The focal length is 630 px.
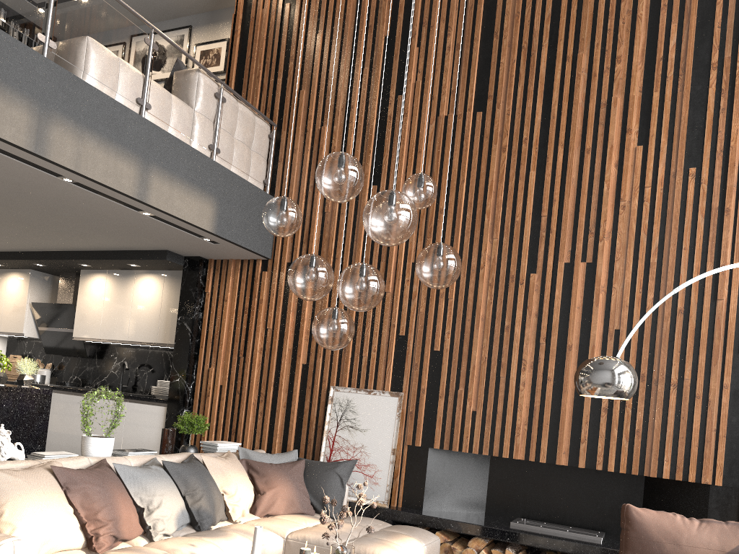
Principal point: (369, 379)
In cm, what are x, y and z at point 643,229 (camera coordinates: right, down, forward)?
(209, -115, 483)

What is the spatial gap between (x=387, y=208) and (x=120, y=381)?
226 inches

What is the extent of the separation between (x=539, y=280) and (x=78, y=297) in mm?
5325

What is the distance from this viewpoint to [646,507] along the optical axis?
507cm

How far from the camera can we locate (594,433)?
16.0 feet

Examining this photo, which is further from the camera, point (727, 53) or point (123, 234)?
point (123, 234)

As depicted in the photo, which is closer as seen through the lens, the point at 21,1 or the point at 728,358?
the point at 21,1

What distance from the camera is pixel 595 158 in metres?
5.04

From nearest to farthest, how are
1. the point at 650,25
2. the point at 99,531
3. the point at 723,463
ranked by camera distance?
1. the point at 99,531
2. the point at 723,463
3. the point at 650,25

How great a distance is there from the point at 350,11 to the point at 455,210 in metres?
2.34

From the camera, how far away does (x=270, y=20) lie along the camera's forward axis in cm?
649

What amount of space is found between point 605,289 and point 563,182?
0.95 metres

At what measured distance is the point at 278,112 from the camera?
6.35 meters

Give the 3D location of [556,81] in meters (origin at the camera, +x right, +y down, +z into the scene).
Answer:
(1.53, -2.45, 5.19)

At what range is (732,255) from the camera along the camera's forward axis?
458 centimetres

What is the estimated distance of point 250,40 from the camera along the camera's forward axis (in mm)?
6549

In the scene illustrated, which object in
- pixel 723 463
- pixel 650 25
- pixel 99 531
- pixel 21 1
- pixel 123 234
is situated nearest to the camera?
pixel 99 531

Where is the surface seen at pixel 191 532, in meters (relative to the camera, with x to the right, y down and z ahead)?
(-1.16, 1.00, 4.13)

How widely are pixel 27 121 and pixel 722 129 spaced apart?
4754mm

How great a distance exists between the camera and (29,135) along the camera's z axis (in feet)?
12.6

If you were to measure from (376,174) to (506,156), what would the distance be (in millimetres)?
1209

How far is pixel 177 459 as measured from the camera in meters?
4.60

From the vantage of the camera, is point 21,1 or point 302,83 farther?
point 302,83
